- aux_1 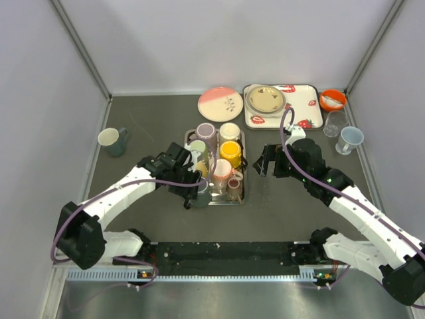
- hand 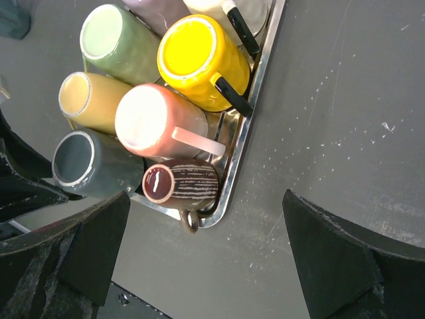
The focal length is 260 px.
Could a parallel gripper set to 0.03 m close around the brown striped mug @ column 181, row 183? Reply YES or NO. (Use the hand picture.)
NO
